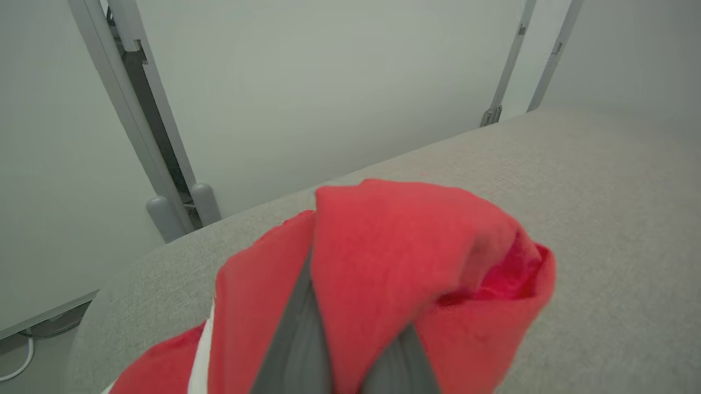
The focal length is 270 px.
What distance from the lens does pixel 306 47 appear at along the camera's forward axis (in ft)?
1.608

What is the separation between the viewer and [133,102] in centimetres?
38.6

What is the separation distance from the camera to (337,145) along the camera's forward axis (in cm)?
66.1

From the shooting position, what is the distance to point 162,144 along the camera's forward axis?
43.8 cm

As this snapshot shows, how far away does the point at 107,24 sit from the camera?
1.071ft

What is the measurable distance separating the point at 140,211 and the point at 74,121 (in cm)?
17.5

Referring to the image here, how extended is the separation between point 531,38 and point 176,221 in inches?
45.87

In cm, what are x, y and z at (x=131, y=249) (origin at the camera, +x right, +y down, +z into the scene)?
(-41.0, 10.1, 49.4)

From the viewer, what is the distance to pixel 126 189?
438mm

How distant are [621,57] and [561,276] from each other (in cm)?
86.3

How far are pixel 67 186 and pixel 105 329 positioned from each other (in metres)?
0.297

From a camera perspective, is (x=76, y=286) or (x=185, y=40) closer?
(x=185, y=40)

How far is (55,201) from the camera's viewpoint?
384 mm

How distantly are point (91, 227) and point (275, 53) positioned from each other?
43.1cm

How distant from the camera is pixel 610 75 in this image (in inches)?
28.60

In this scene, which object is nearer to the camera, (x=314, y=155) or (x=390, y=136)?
(x=314, y=155)

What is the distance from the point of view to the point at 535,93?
0.936m

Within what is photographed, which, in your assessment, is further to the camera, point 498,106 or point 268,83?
point 498,106

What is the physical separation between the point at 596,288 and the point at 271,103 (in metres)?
0.527

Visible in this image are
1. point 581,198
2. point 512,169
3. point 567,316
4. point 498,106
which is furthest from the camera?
point 498,106

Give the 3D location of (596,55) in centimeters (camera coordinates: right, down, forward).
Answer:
(73.1, -41.4, 74.3)

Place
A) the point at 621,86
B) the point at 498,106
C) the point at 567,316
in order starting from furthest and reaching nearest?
the point at 498,106
the point at 621,86
the point at 567,316

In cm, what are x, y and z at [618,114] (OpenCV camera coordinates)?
(61.5, -18.7, 57.7)
